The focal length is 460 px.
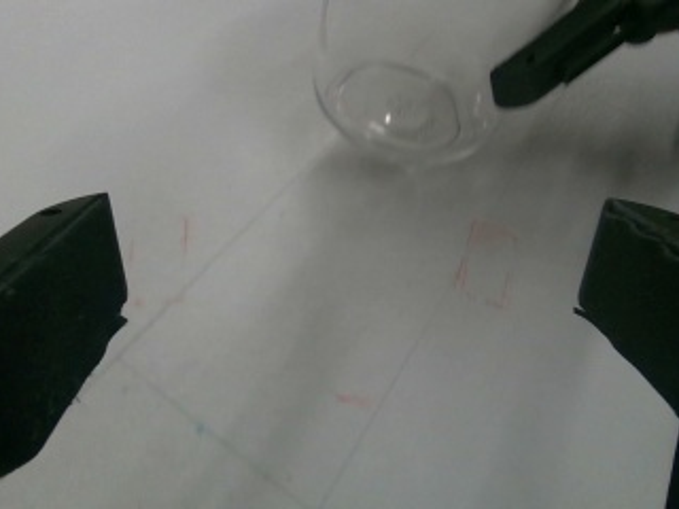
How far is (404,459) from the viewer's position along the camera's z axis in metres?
0.171

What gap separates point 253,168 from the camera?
0.770 feet

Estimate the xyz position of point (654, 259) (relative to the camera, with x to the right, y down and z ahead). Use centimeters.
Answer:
(4.8, 0.1, 7.2)

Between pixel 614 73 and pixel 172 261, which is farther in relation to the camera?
pixel 614 73

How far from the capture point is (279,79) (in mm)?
275

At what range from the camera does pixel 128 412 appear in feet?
0.539

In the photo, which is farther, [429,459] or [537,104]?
[537,104]

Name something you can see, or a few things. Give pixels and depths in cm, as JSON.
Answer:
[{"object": "bowl", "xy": [395, 90], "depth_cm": 28.4}]

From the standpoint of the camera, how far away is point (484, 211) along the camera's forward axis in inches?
9.57

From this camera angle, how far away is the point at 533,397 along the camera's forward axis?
193mm

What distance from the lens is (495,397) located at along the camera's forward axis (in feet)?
0.624

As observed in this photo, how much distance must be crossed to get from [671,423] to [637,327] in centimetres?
16.1

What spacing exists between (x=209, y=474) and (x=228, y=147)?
15.6 cm

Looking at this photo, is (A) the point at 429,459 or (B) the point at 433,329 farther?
(B) the point at 433,329

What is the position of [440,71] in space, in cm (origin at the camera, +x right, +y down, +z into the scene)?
(6.5, -12.0, 30.1)

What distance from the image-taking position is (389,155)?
25.3 cm

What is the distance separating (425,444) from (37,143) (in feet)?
0.748

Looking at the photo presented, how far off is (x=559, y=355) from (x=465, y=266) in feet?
0.184
